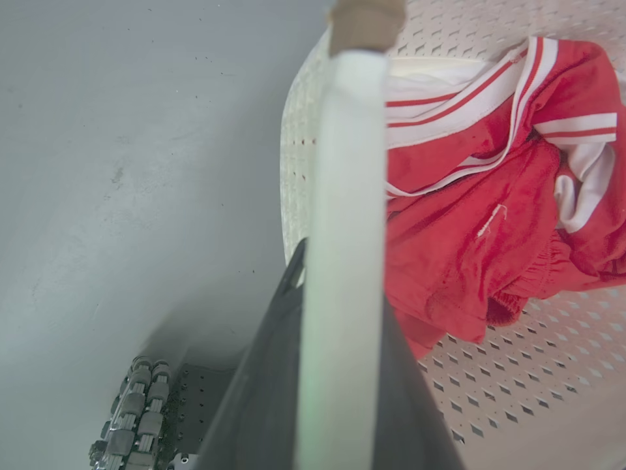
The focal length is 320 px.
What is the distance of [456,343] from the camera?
23.8cm

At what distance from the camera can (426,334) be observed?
0.22m

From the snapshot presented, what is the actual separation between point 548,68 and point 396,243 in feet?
0.48

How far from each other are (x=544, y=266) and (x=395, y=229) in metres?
0.10

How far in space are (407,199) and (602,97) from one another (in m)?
0.13

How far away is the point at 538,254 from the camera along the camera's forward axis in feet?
0.65

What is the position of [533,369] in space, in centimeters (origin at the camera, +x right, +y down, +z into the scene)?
(16.0, 9.8, 21.9)

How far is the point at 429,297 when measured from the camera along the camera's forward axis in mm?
213

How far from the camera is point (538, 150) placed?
0.680 ft

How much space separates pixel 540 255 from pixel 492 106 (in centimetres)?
10.9

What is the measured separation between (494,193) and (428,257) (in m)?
0.06

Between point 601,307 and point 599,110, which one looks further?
point 601,307

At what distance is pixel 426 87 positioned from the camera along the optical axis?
20.7cm

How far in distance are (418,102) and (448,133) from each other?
3.0cm

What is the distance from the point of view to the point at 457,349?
23.5 centimetres

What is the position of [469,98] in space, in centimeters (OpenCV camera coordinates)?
(11.0, -9.6, 21.3)

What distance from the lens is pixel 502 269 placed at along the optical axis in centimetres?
20.6

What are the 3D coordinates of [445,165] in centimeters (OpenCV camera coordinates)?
(8.5, -4.5, 19.8)

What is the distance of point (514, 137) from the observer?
0.679 ft
